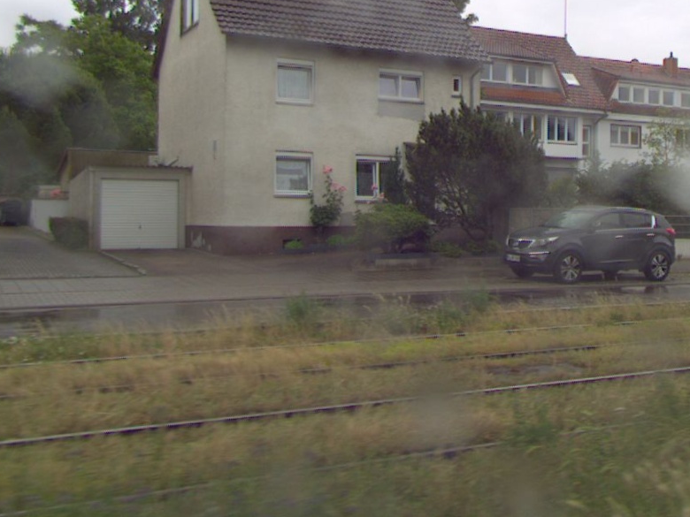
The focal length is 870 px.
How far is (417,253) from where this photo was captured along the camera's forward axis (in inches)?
868

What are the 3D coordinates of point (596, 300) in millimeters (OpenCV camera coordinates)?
(3786, 604, 12812)

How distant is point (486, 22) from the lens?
56.5 m

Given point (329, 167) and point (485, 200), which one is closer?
point (485, 200)

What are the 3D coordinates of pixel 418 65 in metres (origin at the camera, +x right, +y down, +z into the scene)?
(2.38, -5.92, 27.37)

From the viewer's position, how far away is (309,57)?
25.9 meters

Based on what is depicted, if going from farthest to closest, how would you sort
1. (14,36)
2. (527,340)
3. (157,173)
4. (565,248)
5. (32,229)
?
(14,36)
(32,229)
(157,173)
(565,248)
(527,340)

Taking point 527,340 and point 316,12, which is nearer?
point 527,340

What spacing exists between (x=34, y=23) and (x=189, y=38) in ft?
133

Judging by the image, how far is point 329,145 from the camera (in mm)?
26280

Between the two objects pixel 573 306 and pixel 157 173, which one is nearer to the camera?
pixel 573 306

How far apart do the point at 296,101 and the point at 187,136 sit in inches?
175

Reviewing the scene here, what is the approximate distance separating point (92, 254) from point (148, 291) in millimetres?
8499

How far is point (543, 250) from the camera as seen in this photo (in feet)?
60.4

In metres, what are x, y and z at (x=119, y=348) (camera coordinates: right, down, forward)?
(-2.34, 0.90, 9.65)

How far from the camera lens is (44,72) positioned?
48909mm

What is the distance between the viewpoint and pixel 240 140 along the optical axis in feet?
82.6

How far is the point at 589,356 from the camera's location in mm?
8974

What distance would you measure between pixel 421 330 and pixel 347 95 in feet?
55.0

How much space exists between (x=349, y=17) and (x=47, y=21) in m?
44.0

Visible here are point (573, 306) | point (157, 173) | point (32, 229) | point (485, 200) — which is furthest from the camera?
point (32, 229)

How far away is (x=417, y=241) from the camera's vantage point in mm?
22092

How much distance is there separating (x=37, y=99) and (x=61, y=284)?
35.2 m
